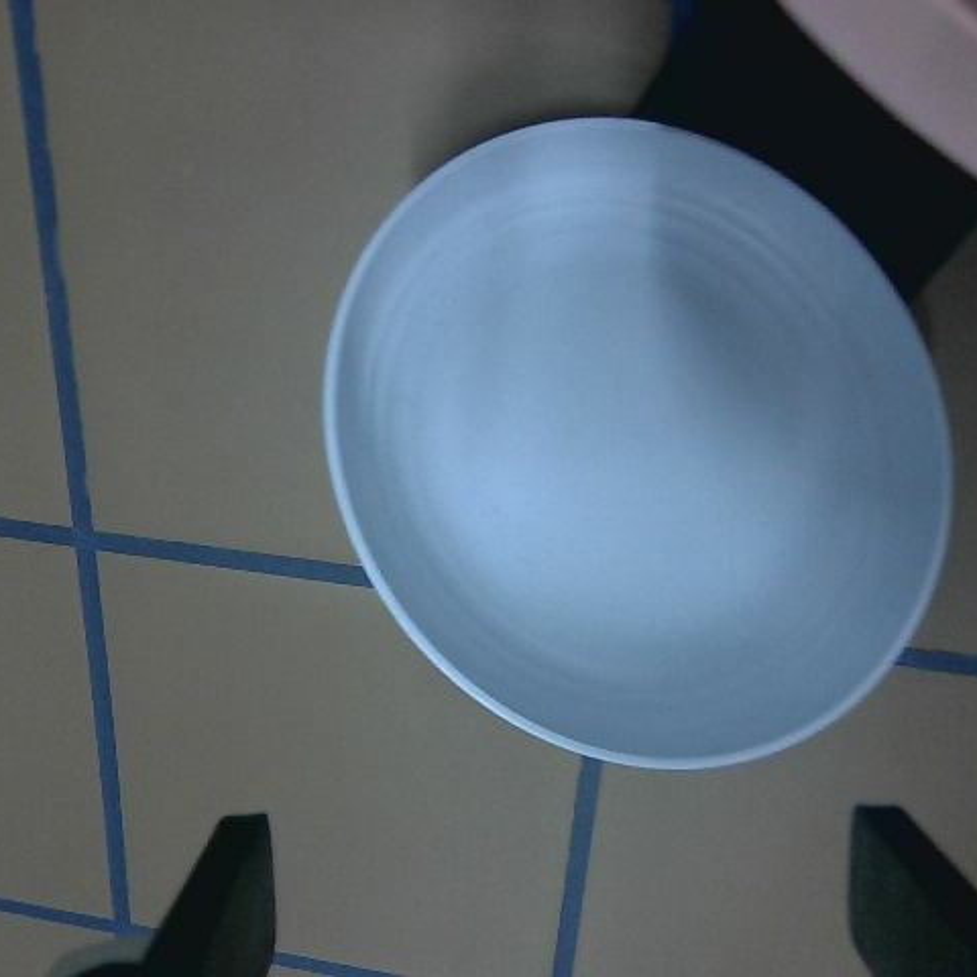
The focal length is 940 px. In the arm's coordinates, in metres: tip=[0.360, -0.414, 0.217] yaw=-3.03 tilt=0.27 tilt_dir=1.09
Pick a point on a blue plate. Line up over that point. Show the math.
Blue plate: at (638, 438)
Spot straight below the gripper: (601, 460)
Error right in the image: about 0.014 m
Error up in the image: about 0.008 m
Image right, in the arm's axes = (cos(yaw), sin(yaw)) = (cos(-3.03), sin(-3.03)) = (-0.994, -0.111)
Image up, in the arm's axes = (-sin(yaw), cos(yaw)) = (0.111, -0.994)
Move = error right * image right + error up * image up = 0.014 * (-0.994, -0.111) + 0.008 * (0.111, -0.994) = (-0.013, -0.010) m
Target = tip + move = (0.360, -0.414) + (-0.013, -0.010) = (0.347, -0.424) m
Distance to move = sqrt((-0.013)^2 + (-0.010)^2) = 0.016 m
Lined up before the move (within 0.02 m)? 0.016 < 0.02, so yes
